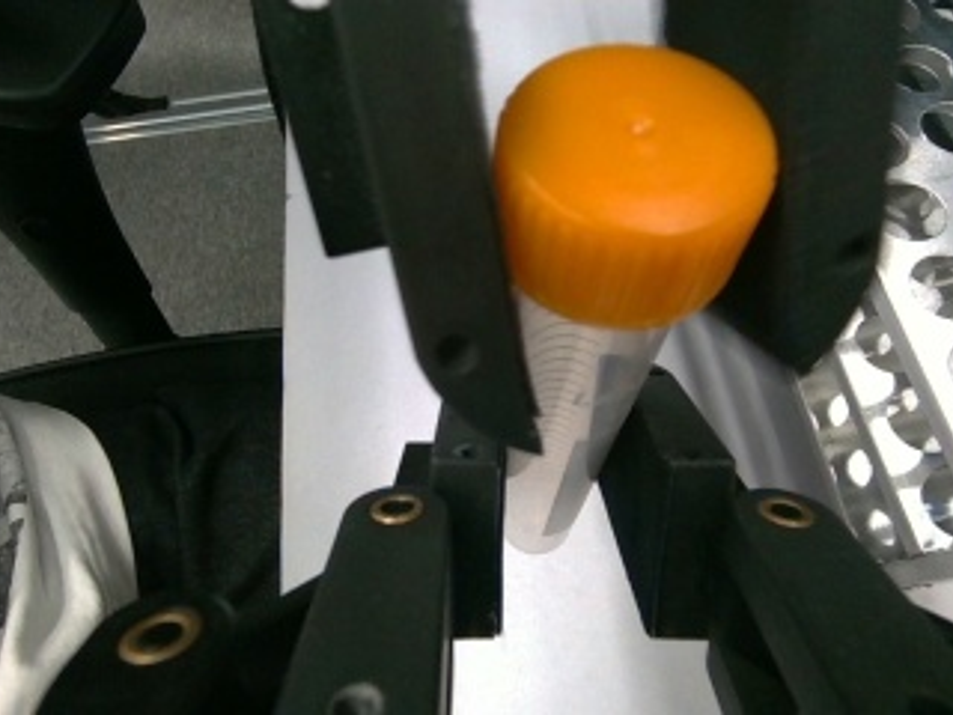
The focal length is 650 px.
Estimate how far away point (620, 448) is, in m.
0.090
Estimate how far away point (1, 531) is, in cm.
29.3
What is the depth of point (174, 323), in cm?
102.2
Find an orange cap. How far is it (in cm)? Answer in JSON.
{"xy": [635, 162], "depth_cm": 3.7}
